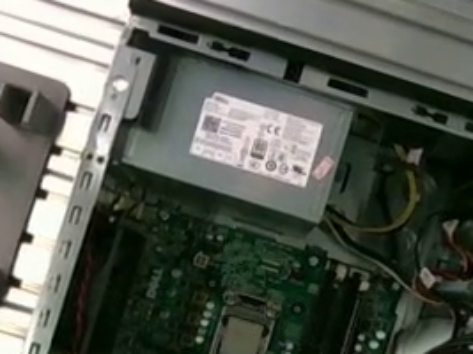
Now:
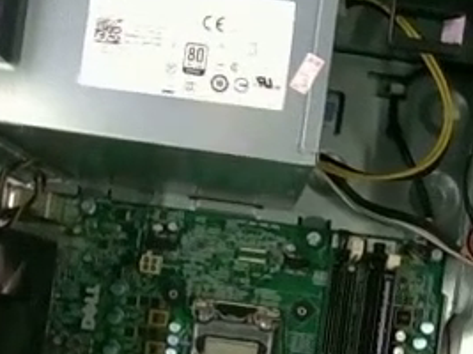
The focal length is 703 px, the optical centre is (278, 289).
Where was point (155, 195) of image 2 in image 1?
[210, 214]
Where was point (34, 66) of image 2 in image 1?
[164, 138]
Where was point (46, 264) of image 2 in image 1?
[138, 251]
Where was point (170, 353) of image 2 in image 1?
[204, 322]
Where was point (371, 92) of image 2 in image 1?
[369, 167]
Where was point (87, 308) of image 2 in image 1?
[152, 283]
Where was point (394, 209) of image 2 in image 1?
[372, 250]
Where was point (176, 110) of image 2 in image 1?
[242, 177]
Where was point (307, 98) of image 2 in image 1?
[320, 183]
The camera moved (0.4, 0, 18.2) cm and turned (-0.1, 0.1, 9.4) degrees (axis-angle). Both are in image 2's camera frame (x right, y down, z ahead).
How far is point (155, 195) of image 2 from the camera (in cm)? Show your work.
Match in image 1: (210, 214)
Lens distortion: small
Without the rotation = (210, 214) rotated by (0.1, -0.1, -9.4) degrees = (197, 225)
Shift in x = 197 − 155 = 42 px
Pixels from centre = 197 − 278 = -81 px
Depth = (focal length × move right − pixels from centre × move ahead) / shift = (703 × 0.4 − (-81) × 18.2) / 42 = (281.2 − (-1474.2)) / 42 = 1755.4 / 42 = 41.8 cm
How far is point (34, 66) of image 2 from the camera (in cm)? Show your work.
Match in image 1: (164, 138)
Lens distortion: small
Without the rotation = (164, 138) rotated by (0.1, -0.1, -9.4) degrees = (139, 157)
Shift in x = 139 − 34 = 105 px
Pixels from centre = 139 − 278 = -139 px
Depth = (focal length × move right − pixels from centre × move ahead) / shift = (703 × 0.4 − (-139) × 18.2) / 105 = (281.2 − (-2529.8)) / 105 = 2811 / 105 = 26.8 cm
